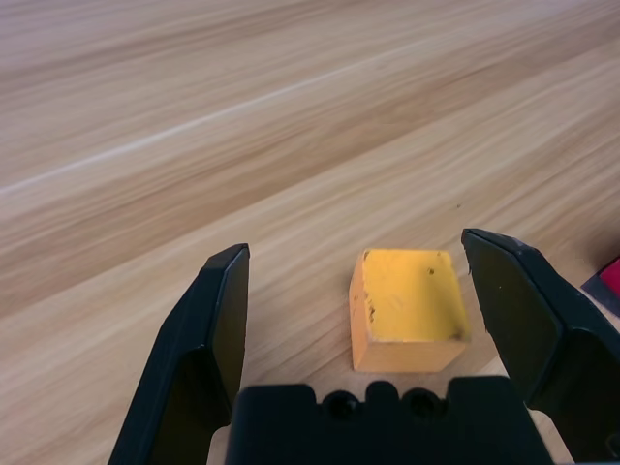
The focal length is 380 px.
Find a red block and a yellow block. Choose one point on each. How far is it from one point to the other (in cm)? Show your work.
Red block: at (610, 275), depth ≈ 19.0 cm
Yellow block: at (410, 325), depth ≈ 13.6 cm
Offset across the image ≈ 11.6 cm
Depth offset = 19.0 − 13.6 = 5.4 cm
Straight-line distance = √(offset across the image² + depth offset²) = √(11.6² + 5.4²) = 12.8 cm
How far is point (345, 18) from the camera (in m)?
0.347
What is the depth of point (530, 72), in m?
0.304
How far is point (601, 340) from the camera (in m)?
0.072
